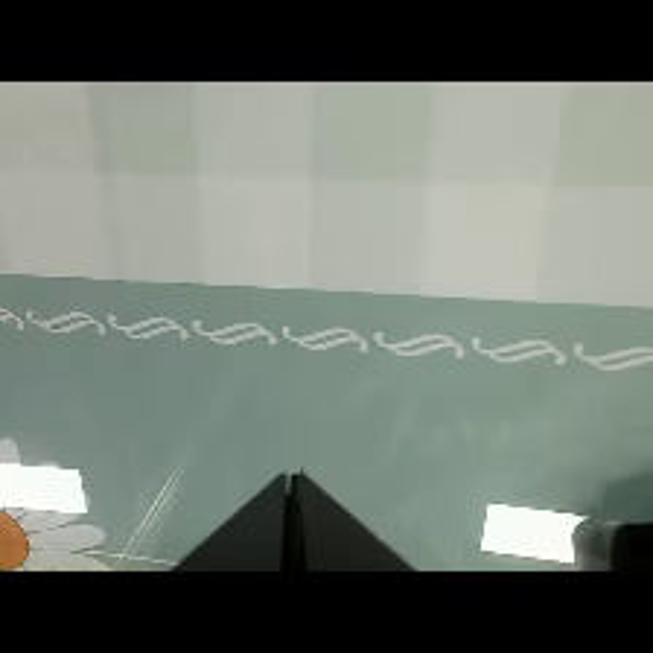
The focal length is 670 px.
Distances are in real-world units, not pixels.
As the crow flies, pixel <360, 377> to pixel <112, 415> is 4.5 in.
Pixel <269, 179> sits 9.6 in from the camera.
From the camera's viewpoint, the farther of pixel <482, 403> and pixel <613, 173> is pixel <482, 403>.
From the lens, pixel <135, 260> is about 10.5 in away.
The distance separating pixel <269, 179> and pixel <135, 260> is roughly 2.5 in.
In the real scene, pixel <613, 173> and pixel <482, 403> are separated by 3.8 in, point to point.
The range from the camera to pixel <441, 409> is 10.7 in.
